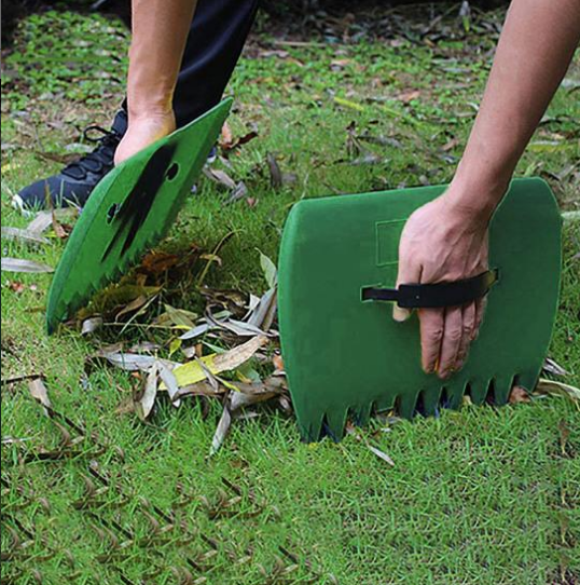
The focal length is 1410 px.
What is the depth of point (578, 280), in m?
1.68
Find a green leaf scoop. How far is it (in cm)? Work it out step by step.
Position in the image: (364, 327)
Edge pixels: (282, 336), (558, 271)
Size in pixels = √((558 − 282)² + (336 − 271)²) = 284 px
Real size ≈ 27.6 cm
Depth = focal length × real size ÷ size in pixels = 1410 × 27.6 ÷ 284 = 137.0 cm
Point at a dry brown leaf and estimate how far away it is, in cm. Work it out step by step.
Position in the image: (238, 354)
Edge pixels: (212, 369), (266, 337)
Size in pixels = √((266 − 212)² + (369 − 337)²) = 63 px
Real size ≈ 6.6 cm
Depth = focal length × real size ÷ size in pixels = 1410 × 6.6 ÷ 63 = 147.7 cm
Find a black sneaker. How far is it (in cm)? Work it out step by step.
Position in the image: (76, 173)
Edge pixels: (24, 212), (126, 128)
Size in pixels = √((126 − 24)² + (212 − 128)²) = 132 px
Real size ≈ 17.7 cm
Depth = focal length × real size ÷ size in pixels = 1410 × 17.7 ÷ 132 = 189.1 cm
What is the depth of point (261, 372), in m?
1.49
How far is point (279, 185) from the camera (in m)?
1.98
